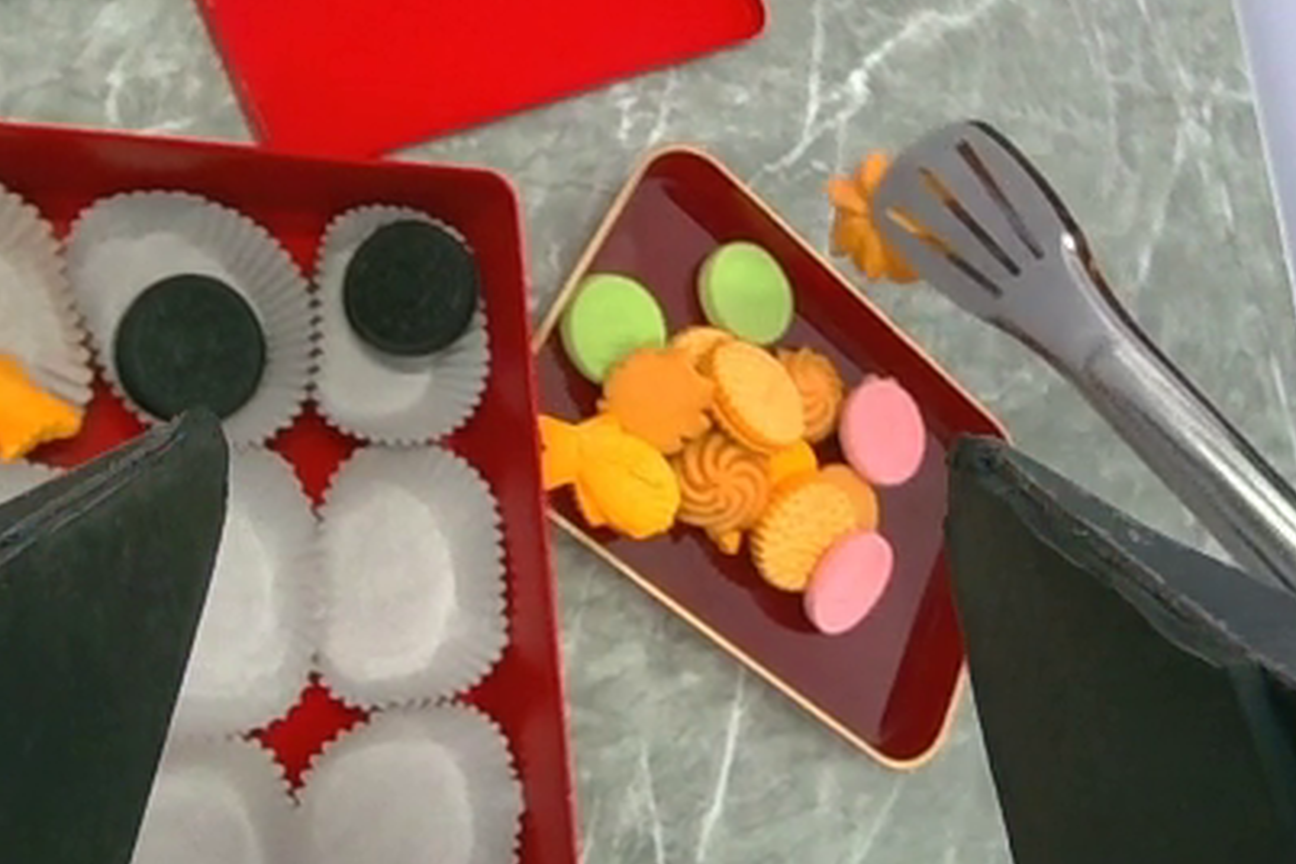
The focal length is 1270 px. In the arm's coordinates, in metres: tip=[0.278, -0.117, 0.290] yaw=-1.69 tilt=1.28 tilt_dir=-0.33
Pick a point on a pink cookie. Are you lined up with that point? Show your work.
Pink cookie: pixel (881, 433)
Spot straight below the gripper: (82, 614)
Error right in the picture ≈ 0.299 m
Error up in the picture ≈ 0.091 m
Picture right, in the arm's axes = (cos(yaw), sin(yaw)) = (cos(-1.69), sin(-1.69)) = (-0.119, -0.993)
Picture up, in the arm's axes = (-sin(yaw), cos(yaw)) = (0.993, -0.119)
Move = error right × picture right + error up × picture up = 0.299 × (-0.119, -0.993) + 0.091 × (0.993, -0.119) = (0.055, -0.308) m
Target = tip + move = (0.278, -0.117) + (0.055, -0.308) = (0.333, -0.425) m
Distance to move = √(0.055² + (-0.308)²) = 0.313 m
Lined up (within 0.02 m)? 0.313 ≥ 0.02, so no
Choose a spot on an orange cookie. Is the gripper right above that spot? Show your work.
Orange cookie: pixel (759, 411)
Spot straight below the gripper: (82, 614)
Error right in the picture ≈ 0.221 m
Error up in the picture ≈ 0.086 m
Picture right, in the arm's axes = (cos(yaw), sin(yaw)) = (cos(-1.69), sin(-1.69)) = (-0.119, -0.993)
Picture up, in the arm's axes = (-sin(yaw), cos(yaw)) = (0.993, -0.119)
Move = error right × picture right + error up × picture up = 0.221 × (-0.119, -0.993) + 0.086 × (0.993, -0.119) = (0.059, -0.230) m
Target = tip + move = (0.278, -0.117) + (0.059, -0.230) = (0.337, -0.347) m
Distance to move = √(0.059² + (-0.230)²) = 0.237 m
Lined up (within 0.02 m)? 0.237 ≥ 0.02, so no
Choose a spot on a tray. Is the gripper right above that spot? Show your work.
Tray: pixel (881, 681)
Spot straight below the gripper: (82, 614)
Error right in the picture ≈ 0.316 m
Error up in the picture ≈ -0.008 m
Picture right, in the arm's axes = (cos(yaw), sin(yaw)) = (cos(-1.69), sin(-1.69)) = (-0.119, -0.993)
Picture up, in the arm's axes = (-sin(yaw), cos(yaw)) = (0.993, -0.119)
Move = error right × picture right + error up × picture up = 0.316 × (-0.119, -0.993) + (-0.008) × (0.993, -0.119) = (-0.046, -0.313) m
Target = tip + move = (0.278, -0.117) + (-0.046, -0.313) = (0.232, -0.430) m
Distance to move = √((-0.046)² + (-0.313)²) = 0.316 m
Lined up (within 0.02 m)? 0.316 ≥ 0.02, so no
